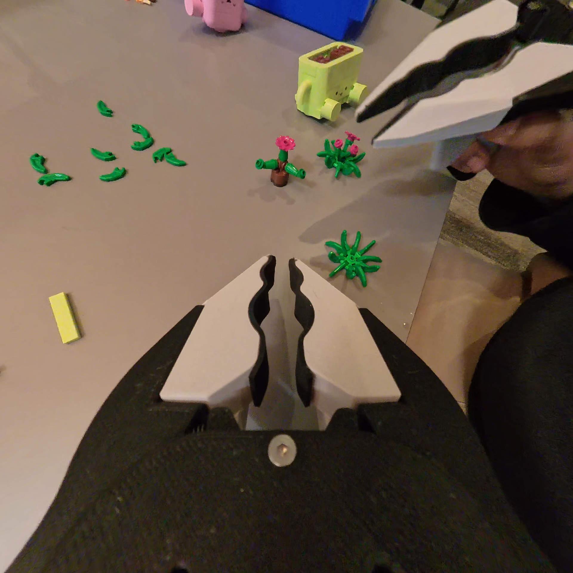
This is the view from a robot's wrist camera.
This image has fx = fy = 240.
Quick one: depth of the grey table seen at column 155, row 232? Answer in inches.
7.0
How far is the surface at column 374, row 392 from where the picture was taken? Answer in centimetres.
6.6
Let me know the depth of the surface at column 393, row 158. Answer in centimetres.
25.0
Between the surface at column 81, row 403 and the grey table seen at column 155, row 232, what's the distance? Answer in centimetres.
11.4
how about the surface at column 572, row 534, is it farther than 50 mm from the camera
yes
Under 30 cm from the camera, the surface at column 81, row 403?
yes
